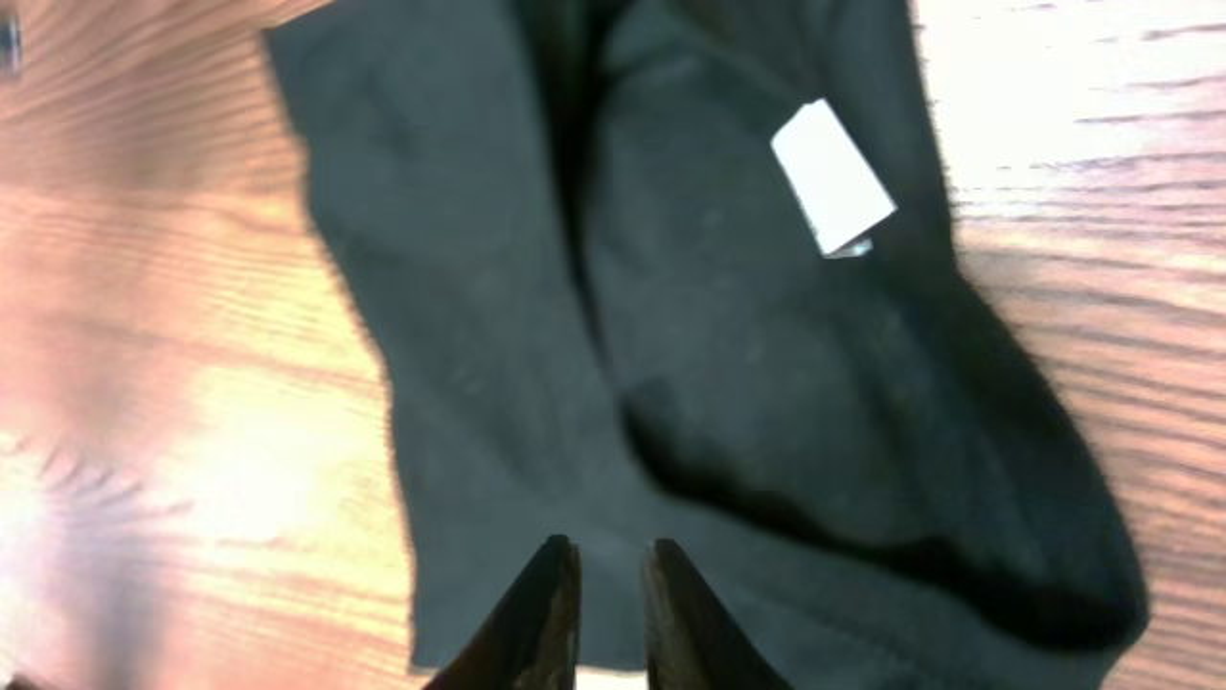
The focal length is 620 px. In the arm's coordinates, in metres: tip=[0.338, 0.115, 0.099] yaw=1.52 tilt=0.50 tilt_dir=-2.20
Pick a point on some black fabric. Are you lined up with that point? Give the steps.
Black fabric: at (748, 399)
Going straight down, the gripper lands at: (748, 409)
Offset right in the picture ≈ 0.000 m
Offset up in the picture ≈ 0.004 m
Picture right, in the arm's axes = (cos(yaw), sin(yaw)) = (cos(1.52), sin(1.52)) = (0.051, 0.999)
Picture up, in the arm's axes = (-sin(yaw), cos(yaw)) = (-0.999, 0.051)
Move = offset right · picture right + offset up · picture up = 0.000 · (0.051, 0.999) + 0.004 · (-0.999, 0.051) = (-0.004, 0.000) m
Target = tip + move = (0.338, 0.115) + (-0.004, 0.000) = (0.334, 0.115) m
Distance to move = √((-0.004)² + 0.000²) = 0.004 m
Lined up (within 0.02 m)? 0.004 < 0.02, so yes
